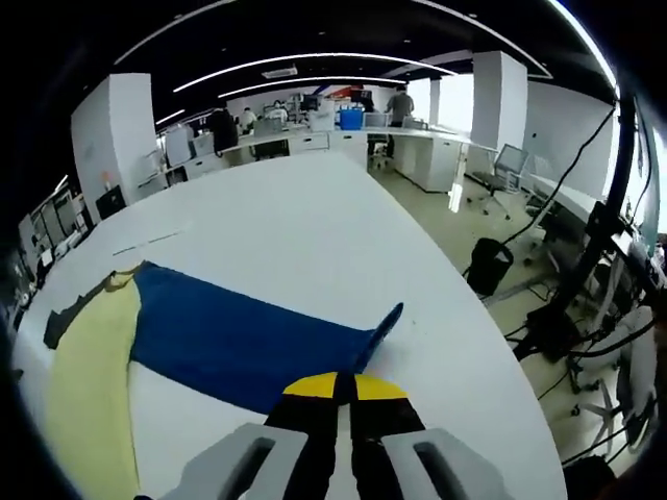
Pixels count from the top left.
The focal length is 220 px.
depth reading for the blue sleeve near <240, 339> (millimeters) = 183
pixel <369, 372> observed depth (millimeters) = 162
pixel <437, 359> depth estimate (millimeters) = 166
pixel <345, 355> camera distance (millimeters) = 171
d(pixel <201, 197>, the blue sleeve near <240, 339>) (millimeters) = 557
